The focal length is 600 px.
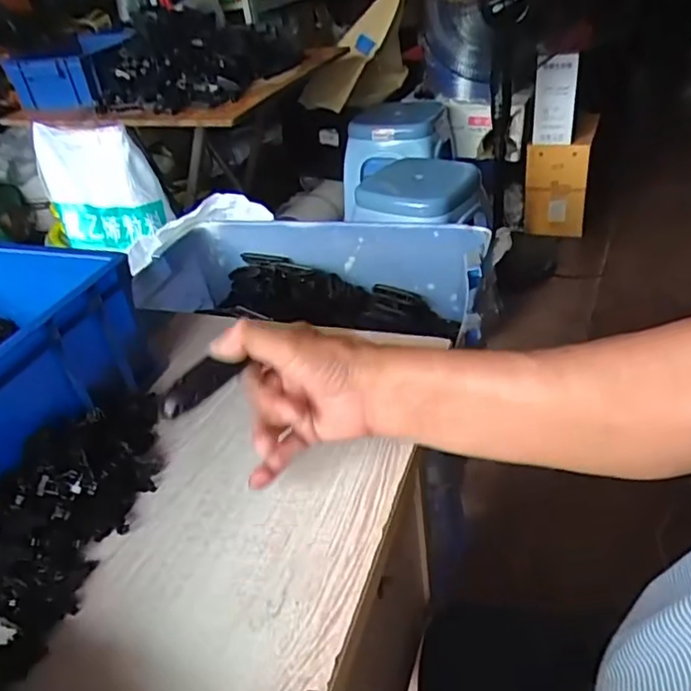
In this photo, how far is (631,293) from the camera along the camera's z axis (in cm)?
196.9

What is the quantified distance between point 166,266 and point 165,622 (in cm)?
65.3

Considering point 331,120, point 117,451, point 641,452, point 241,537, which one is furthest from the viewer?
point 331,120

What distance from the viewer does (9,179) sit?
7.771 feet

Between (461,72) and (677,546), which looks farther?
(461,72)

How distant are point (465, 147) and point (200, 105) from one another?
3.535 feet

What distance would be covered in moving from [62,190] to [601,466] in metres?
1.463

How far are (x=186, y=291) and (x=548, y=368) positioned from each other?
0.754 meters

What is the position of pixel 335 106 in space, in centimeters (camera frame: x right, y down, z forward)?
(-3.5, -80.1, 201.6)

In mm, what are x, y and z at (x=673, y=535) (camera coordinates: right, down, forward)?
(419, 243, 769)

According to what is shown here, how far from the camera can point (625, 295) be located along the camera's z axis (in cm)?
195.9

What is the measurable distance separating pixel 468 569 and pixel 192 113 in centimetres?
111.2

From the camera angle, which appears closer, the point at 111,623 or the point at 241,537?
the point at 111,623

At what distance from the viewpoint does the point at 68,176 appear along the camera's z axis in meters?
1.443

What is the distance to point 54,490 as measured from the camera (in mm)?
433

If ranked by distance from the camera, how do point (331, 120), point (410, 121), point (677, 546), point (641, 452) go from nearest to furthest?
point (641, 452), point (677, 546), point (410, 121), point (331, 120)

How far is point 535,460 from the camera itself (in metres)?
0.391

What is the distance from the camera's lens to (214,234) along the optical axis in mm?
994

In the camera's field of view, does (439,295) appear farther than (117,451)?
Yes

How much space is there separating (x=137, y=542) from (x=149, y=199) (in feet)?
3.974

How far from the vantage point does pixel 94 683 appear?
13.91 inches

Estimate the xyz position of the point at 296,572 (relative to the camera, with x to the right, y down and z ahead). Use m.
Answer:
(-0.032, 0.149, 0.395)

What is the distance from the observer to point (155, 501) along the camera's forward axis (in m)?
0.460
